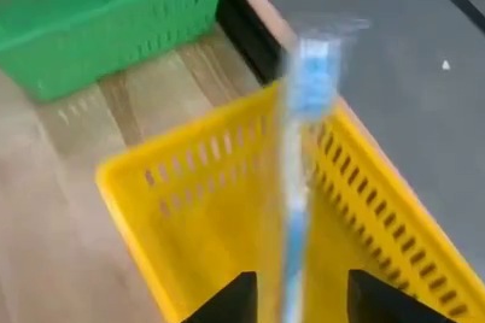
tool tip to the yellow bin at (188, 187): 4.5 inches.
alignment offset from the tool axis to the toothbrush at (315, 59): Right 0.4 inches and up 2.4 inches.
forward gap from fingertips along the tool axis to the toothbrush at (315, 59): 3.4 inches.
